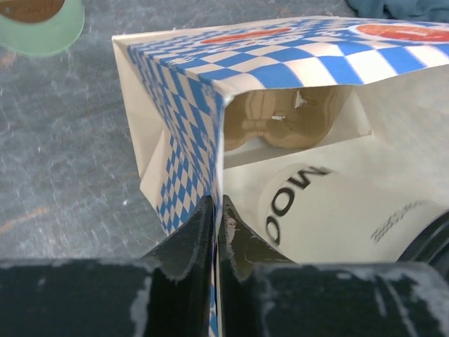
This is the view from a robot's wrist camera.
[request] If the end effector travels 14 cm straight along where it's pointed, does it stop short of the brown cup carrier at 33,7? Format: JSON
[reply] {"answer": true}
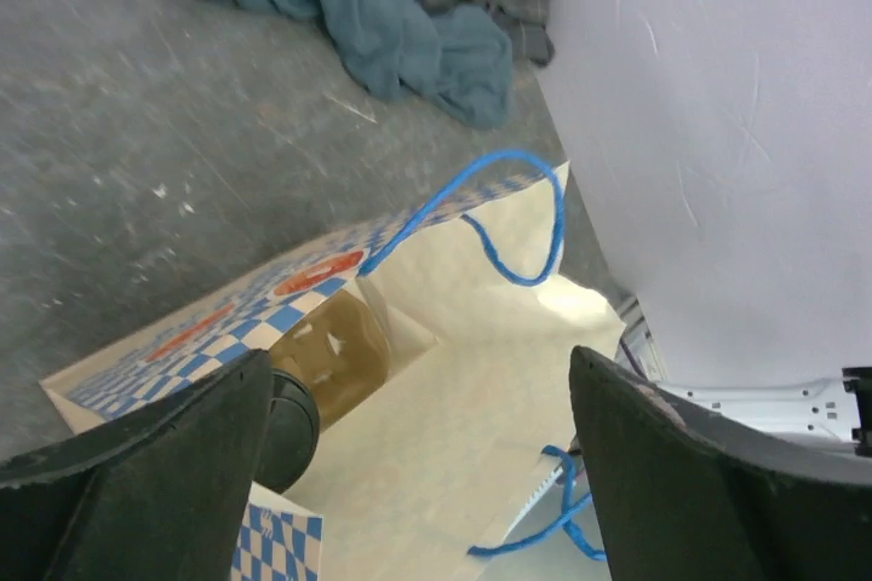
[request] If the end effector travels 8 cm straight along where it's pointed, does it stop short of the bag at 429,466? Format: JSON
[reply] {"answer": false}
